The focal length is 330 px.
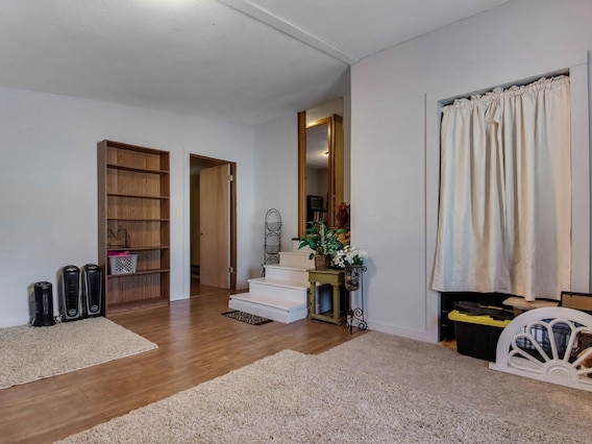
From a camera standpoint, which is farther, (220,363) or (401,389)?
(220,363)

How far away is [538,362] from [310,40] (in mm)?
3064

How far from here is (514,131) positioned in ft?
8.31

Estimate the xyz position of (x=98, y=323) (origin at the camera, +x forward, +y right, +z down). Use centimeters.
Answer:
(360, -214, 110)

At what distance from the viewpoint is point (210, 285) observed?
5.96 meters

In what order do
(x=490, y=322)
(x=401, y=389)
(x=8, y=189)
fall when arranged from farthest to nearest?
(x=8, y=189)
(x=490, y=322)
(x=401, y=389)

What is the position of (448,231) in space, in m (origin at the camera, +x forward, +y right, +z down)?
(2.84, 1.33, 0.09)

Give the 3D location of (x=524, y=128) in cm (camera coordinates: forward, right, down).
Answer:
(244, 172, -70)

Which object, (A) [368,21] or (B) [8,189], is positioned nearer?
(A) [368,21]

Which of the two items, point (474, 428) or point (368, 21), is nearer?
point (474, 428)

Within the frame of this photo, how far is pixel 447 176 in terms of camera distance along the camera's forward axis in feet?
9.29

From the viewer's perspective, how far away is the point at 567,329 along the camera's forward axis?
2098 mm

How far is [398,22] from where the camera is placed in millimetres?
2730

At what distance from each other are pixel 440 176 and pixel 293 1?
185 centimetres

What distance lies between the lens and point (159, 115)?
15.5 feet

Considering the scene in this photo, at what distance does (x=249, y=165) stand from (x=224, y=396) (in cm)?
438

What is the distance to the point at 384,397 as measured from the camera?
191 centimetres

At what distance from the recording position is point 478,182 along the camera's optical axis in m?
2.69

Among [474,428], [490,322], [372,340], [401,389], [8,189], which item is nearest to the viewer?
[474,428]

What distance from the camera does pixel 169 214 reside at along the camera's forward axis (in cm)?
461

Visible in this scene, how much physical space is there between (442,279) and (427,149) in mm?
1155

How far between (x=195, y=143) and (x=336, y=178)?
2.24m

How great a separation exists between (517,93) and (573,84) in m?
0.35
